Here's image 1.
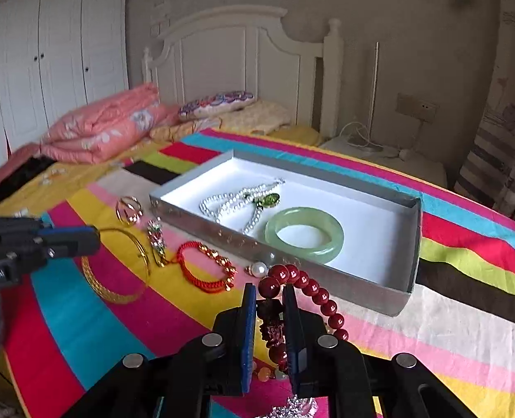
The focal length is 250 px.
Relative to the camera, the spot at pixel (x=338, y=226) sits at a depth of 24.4 cm.
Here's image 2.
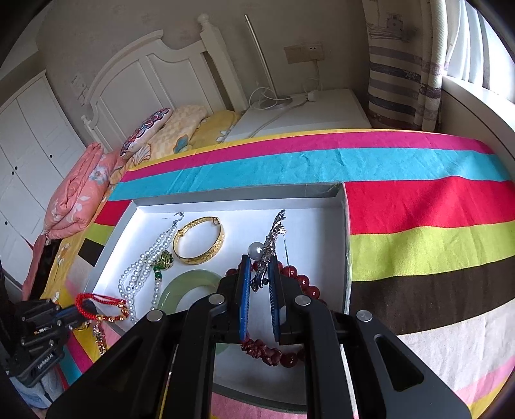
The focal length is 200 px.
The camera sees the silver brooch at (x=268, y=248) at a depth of 11.8 cm.
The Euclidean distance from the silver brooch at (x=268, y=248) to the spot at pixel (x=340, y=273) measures 6.3 cm.
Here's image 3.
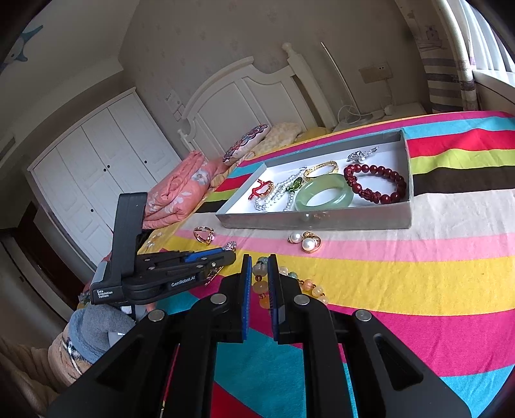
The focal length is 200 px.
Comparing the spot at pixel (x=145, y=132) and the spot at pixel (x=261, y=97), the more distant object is the spot at pixel (x=145, y=132).
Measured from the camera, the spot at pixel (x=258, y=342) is 14.6 cm away.
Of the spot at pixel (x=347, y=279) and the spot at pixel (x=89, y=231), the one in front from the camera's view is the spot at pixel (x=347, y=279).
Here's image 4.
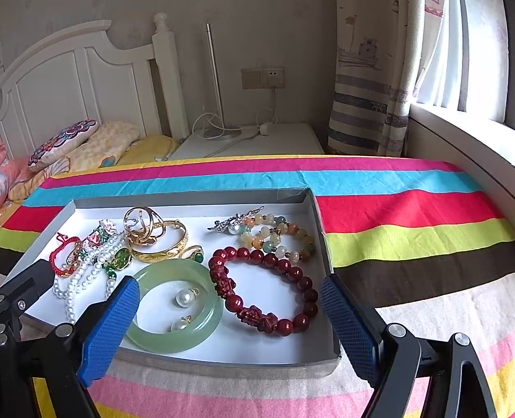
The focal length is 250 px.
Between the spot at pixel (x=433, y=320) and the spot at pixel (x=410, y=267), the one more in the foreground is the spot at pixel (x=433, y=320).
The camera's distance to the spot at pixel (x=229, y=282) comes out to 16.0 cm.
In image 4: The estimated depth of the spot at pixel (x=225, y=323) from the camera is 16.0 cm.
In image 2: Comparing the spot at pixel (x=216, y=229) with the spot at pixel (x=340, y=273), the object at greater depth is the spot at pixel (x=216, y=229).
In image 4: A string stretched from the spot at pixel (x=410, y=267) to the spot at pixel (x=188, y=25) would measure 110.7 cm.
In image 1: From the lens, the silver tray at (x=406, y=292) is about 16.7 cm away.
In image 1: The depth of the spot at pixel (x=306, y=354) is 7.1 cm.
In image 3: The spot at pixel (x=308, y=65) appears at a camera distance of 88.2 cm.
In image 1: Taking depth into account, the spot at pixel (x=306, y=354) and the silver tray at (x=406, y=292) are 14.1 cm apart.
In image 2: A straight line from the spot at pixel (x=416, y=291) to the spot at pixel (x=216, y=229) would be 19.9 cm long.
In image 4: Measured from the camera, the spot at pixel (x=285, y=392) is 12.0 cm away.
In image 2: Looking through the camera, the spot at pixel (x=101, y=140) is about 134.1 cm away.
